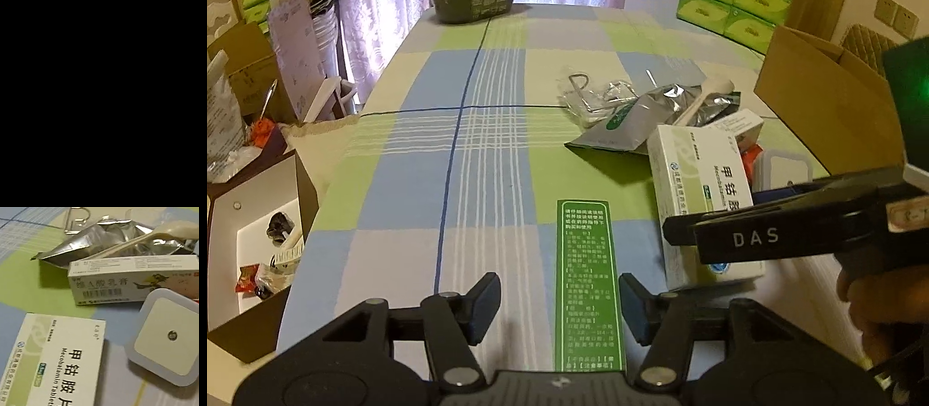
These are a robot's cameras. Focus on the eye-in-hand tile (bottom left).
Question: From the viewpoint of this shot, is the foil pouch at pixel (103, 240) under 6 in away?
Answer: nope

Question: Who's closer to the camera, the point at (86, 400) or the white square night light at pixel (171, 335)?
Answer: point at (86, 400)

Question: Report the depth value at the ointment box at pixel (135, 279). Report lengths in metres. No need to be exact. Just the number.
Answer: 0.25

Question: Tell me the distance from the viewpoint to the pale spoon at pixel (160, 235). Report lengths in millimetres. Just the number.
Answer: 272

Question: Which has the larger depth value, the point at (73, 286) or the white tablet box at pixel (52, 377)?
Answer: point at (73, 286)

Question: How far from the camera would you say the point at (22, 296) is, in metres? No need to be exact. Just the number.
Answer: 0.28

